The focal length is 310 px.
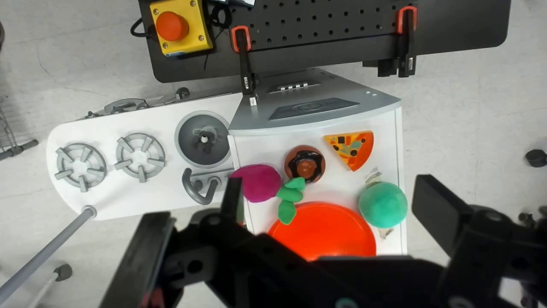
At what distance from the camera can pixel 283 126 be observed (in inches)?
16.41

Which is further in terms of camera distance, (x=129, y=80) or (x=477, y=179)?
(x=477, y=179)

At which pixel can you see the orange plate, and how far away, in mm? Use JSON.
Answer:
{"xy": [324, 229], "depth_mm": 515}

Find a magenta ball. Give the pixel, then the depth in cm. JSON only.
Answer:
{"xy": [258, 183], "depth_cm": 44.7}

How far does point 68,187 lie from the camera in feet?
2.990

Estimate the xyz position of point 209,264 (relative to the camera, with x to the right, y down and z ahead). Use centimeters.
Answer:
(-2.3, 4.0, 11.2)

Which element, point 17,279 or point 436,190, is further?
point 17,279

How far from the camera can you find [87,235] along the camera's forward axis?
1508 millimetres

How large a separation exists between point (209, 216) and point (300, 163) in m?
0.347

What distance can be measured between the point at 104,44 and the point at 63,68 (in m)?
0.201

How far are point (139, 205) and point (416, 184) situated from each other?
0.927 meters

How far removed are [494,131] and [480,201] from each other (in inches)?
13.03

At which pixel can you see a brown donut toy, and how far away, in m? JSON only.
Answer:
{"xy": [305, 165], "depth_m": 0.457}

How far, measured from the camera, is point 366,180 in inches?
19.40

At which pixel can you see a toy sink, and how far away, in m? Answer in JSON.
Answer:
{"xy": [204, 138], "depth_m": 0.901}

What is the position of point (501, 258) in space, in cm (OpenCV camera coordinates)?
(6.3, 2.9, 8.7)

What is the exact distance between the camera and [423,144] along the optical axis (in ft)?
4.448

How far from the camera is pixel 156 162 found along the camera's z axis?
0.882 metres

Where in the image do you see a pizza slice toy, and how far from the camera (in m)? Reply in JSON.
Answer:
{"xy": [354, 147], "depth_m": 0.459}

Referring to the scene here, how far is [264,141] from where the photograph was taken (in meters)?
0.470

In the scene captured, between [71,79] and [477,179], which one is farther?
[477,179]

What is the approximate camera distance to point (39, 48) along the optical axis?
4.063 ft

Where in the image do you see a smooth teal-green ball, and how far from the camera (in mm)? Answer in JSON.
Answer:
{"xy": [383, 205], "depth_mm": 446}
